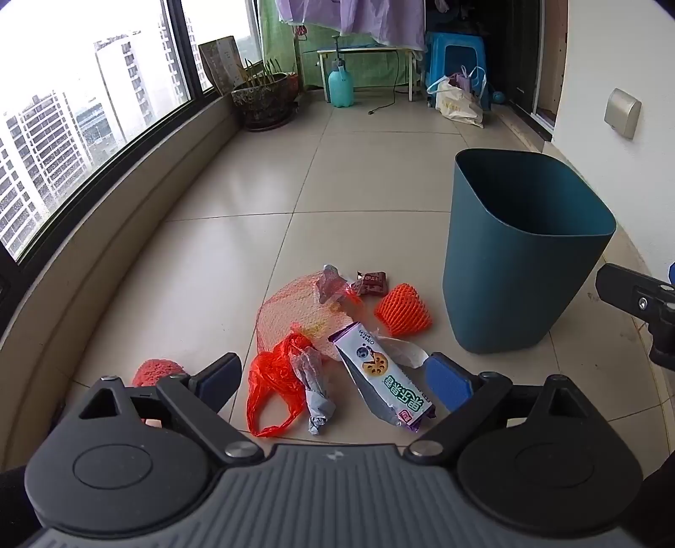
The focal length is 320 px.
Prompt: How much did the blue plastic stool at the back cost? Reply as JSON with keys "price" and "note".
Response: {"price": null, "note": "can't tell the price from a photo"}

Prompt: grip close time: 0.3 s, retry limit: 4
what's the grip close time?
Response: 0.3 s

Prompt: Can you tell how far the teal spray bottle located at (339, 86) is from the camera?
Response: 139.6 cm

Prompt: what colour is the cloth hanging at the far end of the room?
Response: The hanging cloth is light purple.

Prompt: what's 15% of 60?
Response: 15% of 60 is 9.

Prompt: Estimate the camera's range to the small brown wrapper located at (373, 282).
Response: 63.1 cm

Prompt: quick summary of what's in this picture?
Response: A two-jawed gripper faces a small pile of wrappers and netting on a tiled floor, with a bin to the right and a row of windows on the left.

